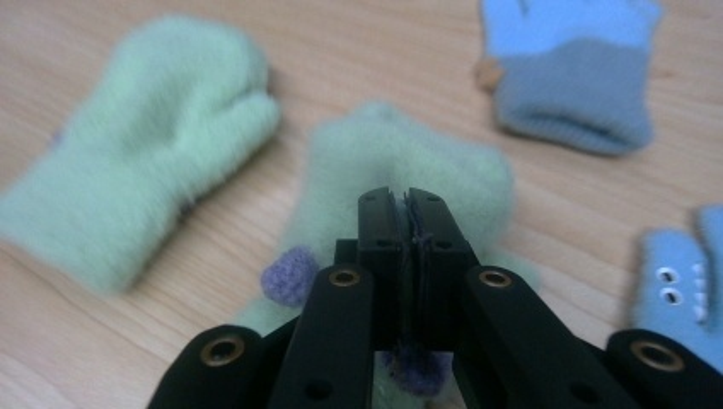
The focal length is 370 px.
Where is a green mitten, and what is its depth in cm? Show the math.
Location: (176, 116)
Edge pixels: (37, 257), (245, 36)
Size in the image = √((245 − 37)² + (257 − 36)²) = 303 px
Real size ≈ 10.6 cm
Distance from the camera = focal length × real size ÷ size in the image = 370 × 10.6 ÷ 303 = 12.9 cm
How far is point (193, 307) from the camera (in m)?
0.12
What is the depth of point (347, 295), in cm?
6.6
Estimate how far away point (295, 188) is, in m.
0.14
